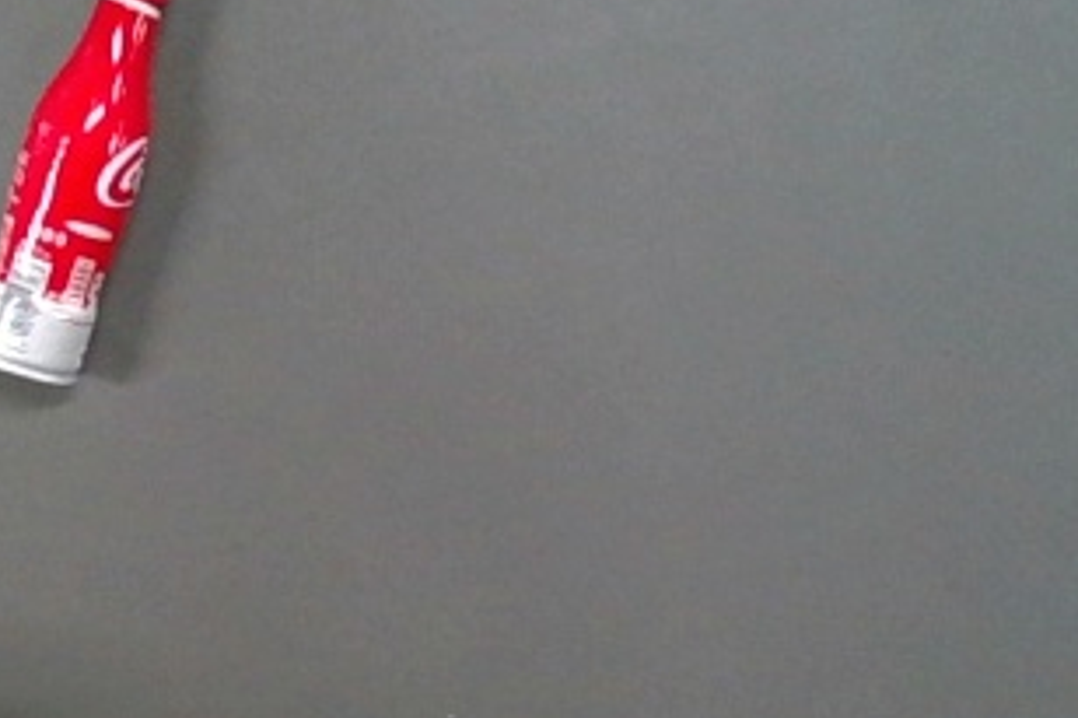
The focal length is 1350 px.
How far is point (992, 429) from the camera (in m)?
0.637
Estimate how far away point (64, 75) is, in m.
0.579
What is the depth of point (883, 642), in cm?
65.8
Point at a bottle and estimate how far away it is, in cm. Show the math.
Location: (78, 166)
Edges: (22, 145), (139, 183)
Apparent size = sqrt((139 - 22)^2 + (183 - 145)^2) = 123 px
Actual size: about 5.2 cm
Distance from the camera = focal length * actual size / apparent size = 1350 * 5.2 / 123 = 57.1 cm
